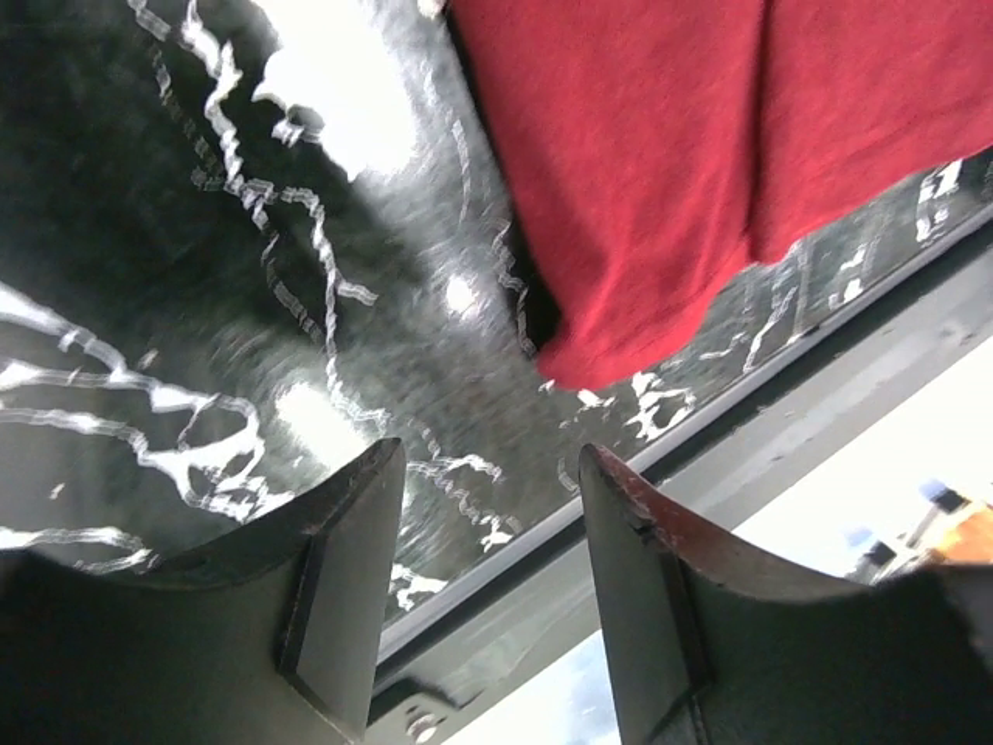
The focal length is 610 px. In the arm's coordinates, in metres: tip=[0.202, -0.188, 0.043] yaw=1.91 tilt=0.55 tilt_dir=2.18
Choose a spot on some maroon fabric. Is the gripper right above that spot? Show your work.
Maroon fabric: pixel (677, 138)
Where the gripper would land: (429, 374)
Offset right in the image ≈ 0.064 m
Offset up in the image ≈ 0.060 m
Image right, in the arm's axes = (cos(yaw), sin(yaw)) = (cos(1.91), sin(1.91)) = (-0.333, 0.943)
Image up, in the arm's axes = (-sin(yaw), cos(yaw)) = (-0.943, -0.333)
Move = offset right · image right + offset up · image up = 0.064 · (-0.333, 0.943) + 0.060 · (-0.943, -0.333) = (-0.078, 0.040) m
New position = tip + move = (0.202, -0.188) + (-0.078, 0.040) = (0.124, -0.148) m
Length of the move = √((-0.078)² + 0.040²) = 0.088 m
Lined up (within 0.02 m)? 0.088 ≥ 0.02, so no
